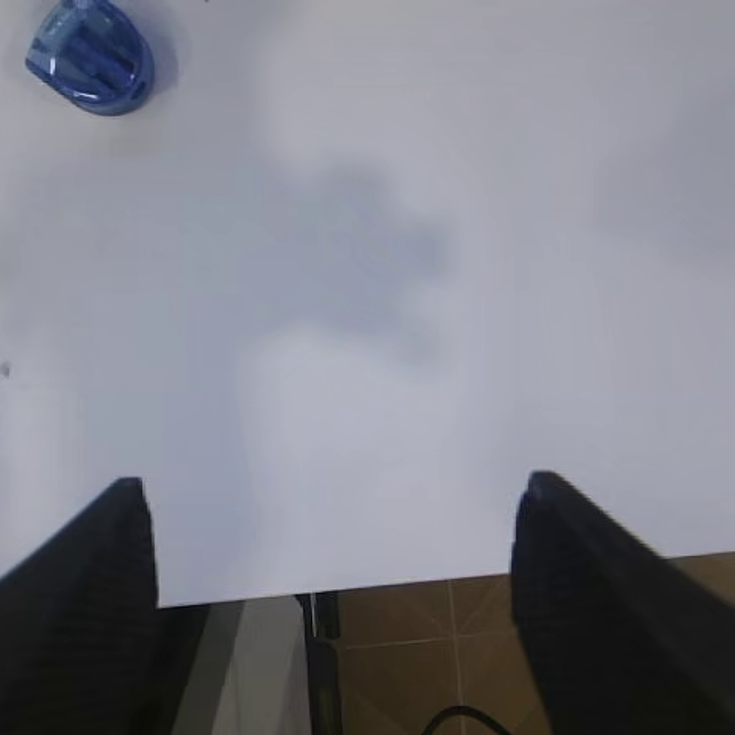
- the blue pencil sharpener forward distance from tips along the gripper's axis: 18 cm
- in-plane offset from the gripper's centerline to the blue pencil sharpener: 8 cm left, then 5 cm up
